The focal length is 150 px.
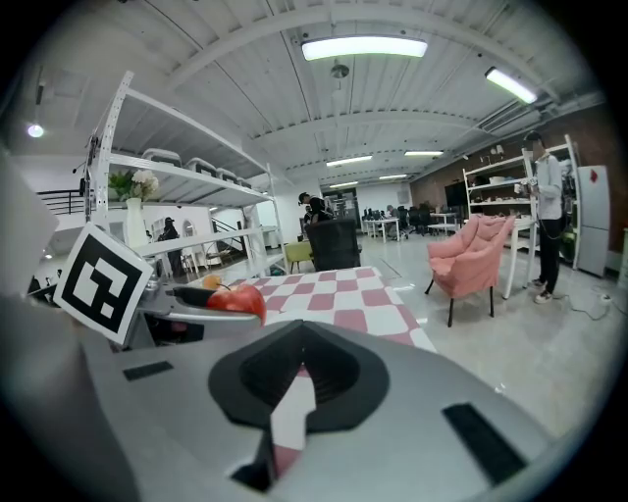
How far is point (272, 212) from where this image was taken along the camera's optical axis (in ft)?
16.671

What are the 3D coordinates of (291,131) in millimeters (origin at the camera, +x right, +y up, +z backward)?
(-346, 2234, -2354)

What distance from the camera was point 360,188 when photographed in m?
5.053

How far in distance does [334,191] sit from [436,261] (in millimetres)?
4525

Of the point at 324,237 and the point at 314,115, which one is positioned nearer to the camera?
the point at 324,237

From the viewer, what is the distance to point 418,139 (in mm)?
2977

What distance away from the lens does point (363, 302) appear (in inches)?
13.21

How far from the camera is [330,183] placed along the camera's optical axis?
16.654ft

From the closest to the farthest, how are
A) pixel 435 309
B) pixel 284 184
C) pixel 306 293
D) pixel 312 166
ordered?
pixel 306 293 → pixel 435 309 → pixel 312 166 → pixel 284 184

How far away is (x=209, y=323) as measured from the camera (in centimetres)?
10.7

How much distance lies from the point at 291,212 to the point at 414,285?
4.220 metres

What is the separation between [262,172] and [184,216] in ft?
11.457

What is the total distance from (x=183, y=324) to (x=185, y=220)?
5.152m

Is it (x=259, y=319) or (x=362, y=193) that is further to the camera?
(x=362, y=193)

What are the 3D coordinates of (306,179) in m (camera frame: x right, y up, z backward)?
(-0.126, 2.397, -4.770)

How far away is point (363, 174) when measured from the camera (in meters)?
4.895

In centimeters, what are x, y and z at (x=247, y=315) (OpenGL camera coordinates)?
(-6.7, -7.0, -14.5)

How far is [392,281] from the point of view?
2.010 m

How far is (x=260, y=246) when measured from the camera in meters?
2.354

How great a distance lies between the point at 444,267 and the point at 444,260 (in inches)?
7.30

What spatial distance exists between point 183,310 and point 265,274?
95.57 inches

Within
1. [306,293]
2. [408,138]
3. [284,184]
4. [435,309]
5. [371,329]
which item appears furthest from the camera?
[284,184]

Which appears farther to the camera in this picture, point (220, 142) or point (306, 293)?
point (220, 142)
